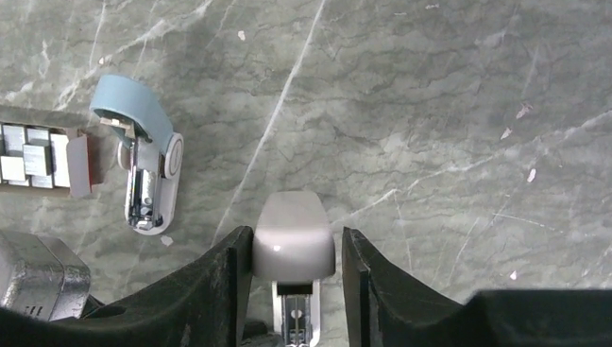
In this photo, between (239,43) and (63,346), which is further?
(239,43)

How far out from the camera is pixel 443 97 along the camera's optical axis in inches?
9.21

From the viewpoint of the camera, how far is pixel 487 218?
0.252m

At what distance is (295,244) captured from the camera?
0.454 feet

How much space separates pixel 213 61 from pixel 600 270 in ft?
0.906

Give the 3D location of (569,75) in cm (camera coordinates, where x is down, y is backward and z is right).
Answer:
(-5.6, -23.0, 15.0)

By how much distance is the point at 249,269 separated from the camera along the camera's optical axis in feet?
0.467

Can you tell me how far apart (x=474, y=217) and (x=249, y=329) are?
6.36 inches

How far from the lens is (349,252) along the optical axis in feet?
0.378

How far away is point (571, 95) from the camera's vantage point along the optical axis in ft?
0.766

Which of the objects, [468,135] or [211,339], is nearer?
[211,339]

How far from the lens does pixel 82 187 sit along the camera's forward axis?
0.233 m

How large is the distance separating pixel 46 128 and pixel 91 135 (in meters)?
0.023

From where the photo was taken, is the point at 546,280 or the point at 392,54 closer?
the point at 392,54

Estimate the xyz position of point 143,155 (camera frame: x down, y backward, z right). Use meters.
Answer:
(-0.010, -0.222, -0.088)

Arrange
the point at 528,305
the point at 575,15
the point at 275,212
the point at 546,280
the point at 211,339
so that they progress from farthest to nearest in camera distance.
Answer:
the point at 546,280 → the point at 575,15 → the point at 275,212 → the point at 211,339 → the point at 528,305

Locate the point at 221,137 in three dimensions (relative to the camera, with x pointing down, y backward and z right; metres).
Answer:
(-0.021, -0.241, -0.049)

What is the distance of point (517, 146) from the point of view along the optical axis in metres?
0.241

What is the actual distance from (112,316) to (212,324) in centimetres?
2.6

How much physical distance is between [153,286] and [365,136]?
17.0cm

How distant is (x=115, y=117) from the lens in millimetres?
178

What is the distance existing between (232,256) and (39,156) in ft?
0.581

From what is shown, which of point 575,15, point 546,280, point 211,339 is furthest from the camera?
point 546,280
